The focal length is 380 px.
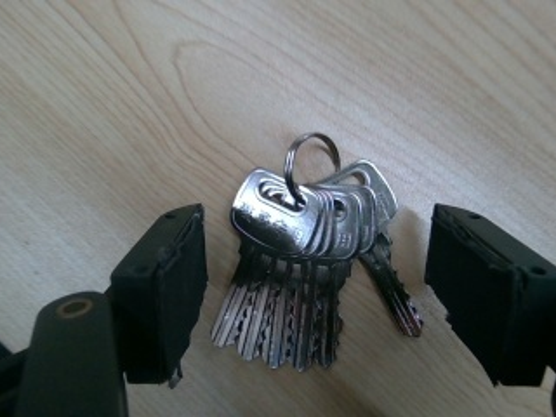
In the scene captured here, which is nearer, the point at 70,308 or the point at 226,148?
the point at 70,308

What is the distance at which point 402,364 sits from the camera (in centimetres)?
10.9

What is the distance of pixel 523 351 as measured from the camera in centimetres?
6.7

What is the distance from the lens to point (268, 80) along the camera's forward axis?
0.113m

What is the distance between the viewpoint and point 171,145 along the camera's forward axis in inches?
4.43

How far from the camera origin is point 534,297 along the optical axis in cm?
6.3

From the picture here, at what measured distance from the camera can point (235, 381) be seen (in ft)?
0.360

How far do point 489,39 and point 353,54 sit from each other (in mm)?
41

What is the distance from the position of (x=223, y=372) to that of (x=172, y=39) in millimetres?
100

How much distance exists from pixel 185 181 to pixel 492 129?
0.304ft

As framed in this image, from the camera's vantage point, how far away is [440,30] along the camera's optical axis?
11.2cm

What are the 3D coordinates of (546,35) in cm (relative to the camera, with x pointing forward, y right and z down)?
(11.1, 8.1, -5.2)

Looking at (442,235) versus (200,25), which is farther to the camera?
(200,25)

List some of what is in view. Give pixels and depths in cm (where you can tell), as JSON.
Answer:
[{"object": "round split ring", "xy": [291, 162]}, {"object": "pale wooden table", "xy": [47, 105], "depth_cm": 11.4}]

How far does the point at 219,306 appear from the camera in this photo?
11.1 cm

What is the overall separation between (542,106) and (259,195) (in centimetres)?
8.9

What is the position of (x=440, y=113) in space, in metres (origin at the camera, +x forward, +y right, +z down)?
(0.111, 0.048, -0.028)

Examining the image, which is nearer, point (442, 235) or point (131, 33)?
point (442, 235)
